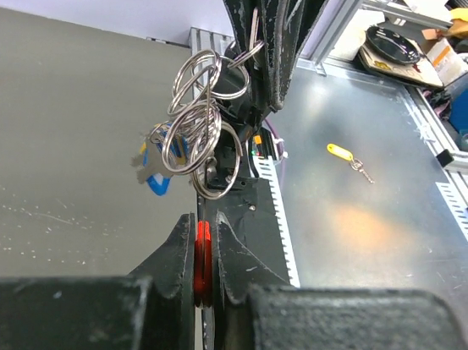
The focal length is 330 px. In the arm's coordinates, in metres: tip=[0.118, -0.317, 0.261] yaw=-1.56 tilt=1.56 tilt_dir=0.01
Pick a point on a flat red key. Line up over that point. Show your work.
Flat red key: at (201, 266)
Going straight down, the gripper lands at: (150, 344)
Offset right in the image ≈ -0.009 m, ignoring height (the point only appears right of the landing spot because of the viewpoint)
Offset up in the image ≈ -0.041 m, ignoring height (the point only appears above the landing spot because of the viewpoint)
Image right, in the arm's axes = (cos(yaw), sin(yaw)) = (cos(-1.56), sin(-1.56)) = (0.011, -1.000)
Image up, in the arm's axes = (-sin(yaw), cos(yaw)) = (1.000, 0.011)
Move = offset right * image right + offset up * image up = -0.009 * (0.011, -1.000) + (-0.041) * (1.000, 0.011) = (-0.041, 0.009) m
Target = tip + move = (0.118, -0.317) + (-0.041, 0.009) = (0.077, -0.308) m
Distance to move = sqrt((-0.041)^2 + 0.009^2) = 0.042 m
Lined up to begin with (within 0.02 m)? 0.042 >= 0.02, so no
